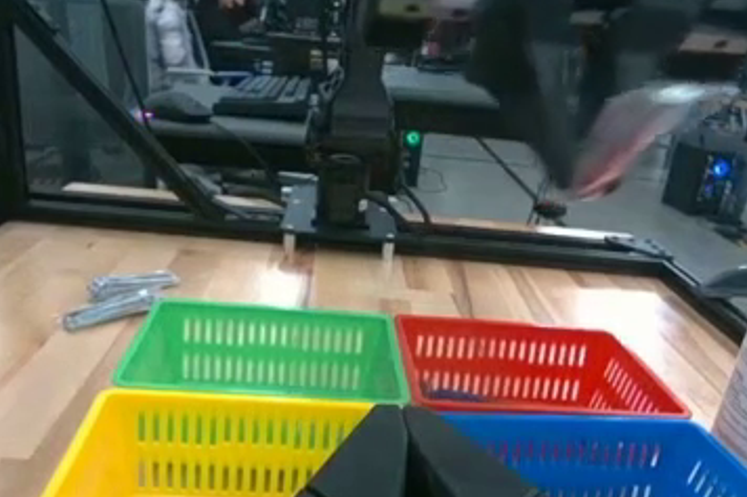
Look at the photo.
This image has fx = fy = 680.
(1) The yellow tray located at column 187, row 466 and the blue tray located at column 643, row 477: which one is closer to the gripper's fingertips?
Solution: yellow tray
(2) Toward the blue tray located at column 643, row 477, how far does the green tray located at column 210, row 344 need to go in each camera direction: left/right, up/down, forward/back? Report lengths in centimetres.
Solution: 24.5 right, 6.6 down and 8.6 back
